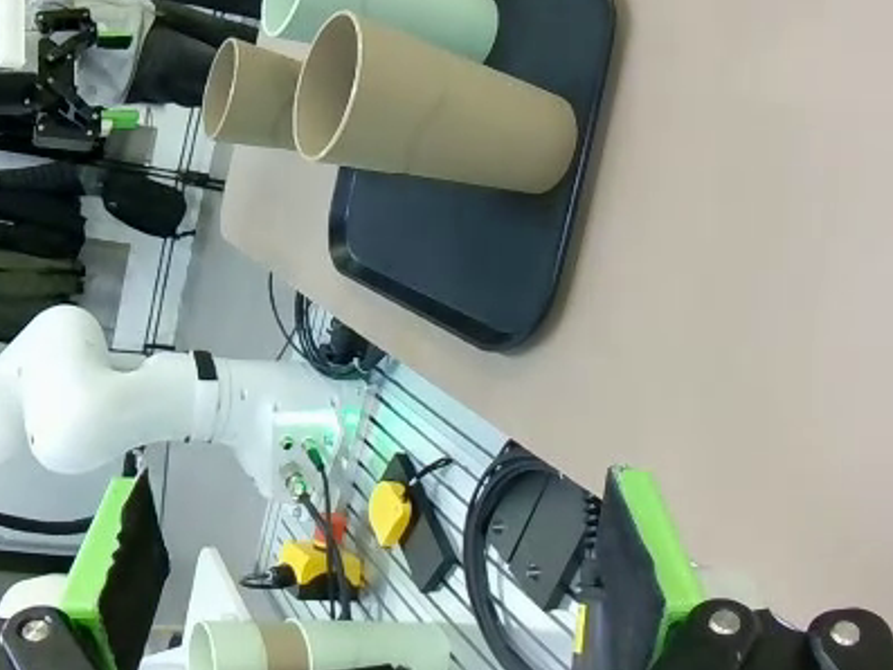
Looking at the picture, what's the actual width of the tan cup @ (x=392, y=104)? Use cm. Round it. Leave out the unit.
7
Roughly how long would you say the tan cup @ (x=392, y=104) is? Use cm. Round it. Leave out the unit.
17
